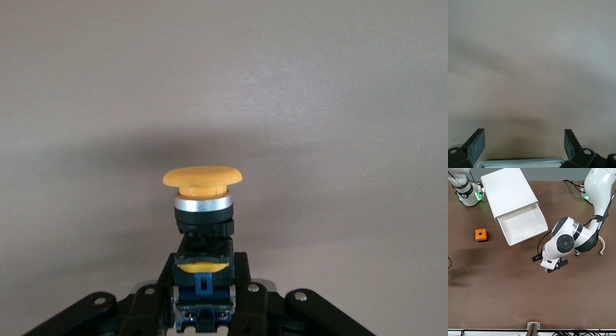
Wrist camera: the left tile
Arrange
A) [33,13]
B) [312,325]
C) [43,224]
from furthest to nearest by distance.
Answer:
[43,224], [33,13], [312,325]

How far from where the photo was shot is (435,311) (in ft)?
0.739

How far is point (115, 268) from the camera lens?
0.215 m

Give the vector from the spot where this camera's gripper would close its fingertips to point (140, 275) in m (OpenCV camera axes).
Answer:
(-0.058, 0.026, 0.052)

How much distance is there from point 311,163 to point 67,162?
0.184m

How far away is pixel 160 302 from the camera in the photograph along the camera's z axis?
0.358 feet

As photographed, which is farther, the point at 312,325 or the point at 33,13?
the point at 33,13

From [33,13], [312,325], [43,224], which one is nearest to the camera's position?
[312,325]

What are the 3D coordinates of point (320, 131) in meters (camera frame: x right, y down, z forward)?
(0.071, -0.028, 0.202)

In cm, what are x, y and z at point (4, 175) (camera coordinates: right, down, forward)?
(-16.8, 0.5, 20.3)

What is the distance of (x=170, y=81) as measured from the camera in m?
0.195

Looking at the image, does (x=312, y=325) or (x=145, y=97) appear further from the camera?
(x=145, y=97)

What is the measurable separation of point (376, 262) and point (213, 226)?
0.531ft

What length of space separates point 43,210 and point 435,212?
0.307m

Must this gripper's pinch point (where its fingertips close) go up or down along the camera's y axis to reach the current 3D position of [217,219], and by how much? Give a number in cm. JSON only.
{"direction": "up", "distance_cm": 3.5}

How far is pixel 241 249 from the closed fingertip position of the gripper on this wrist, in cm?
5.6

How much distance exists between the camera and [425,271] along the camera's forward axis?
0.721 ft

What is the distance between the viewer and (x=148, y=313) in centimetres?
9.7

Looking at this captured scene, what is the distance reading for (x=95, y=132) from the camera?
0.653 feet

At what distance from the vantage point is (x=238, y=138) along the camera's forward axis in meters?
0.201

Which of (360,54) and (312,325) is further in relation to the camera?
(360,54)

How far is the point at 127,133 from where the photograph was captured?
200 mm

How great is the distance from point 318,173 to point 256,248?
0.076m

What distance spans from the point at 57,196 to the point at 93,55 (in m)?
0.108

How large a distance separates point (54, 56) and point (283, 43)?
163mm

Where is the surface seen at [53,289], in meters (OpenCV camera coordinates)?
(-0.139, 0.097, 0.217)

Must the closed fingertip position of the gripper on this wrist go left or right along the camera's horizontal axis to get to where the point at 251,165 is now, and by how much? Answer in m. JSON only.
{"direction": "right", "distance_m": 0.030}
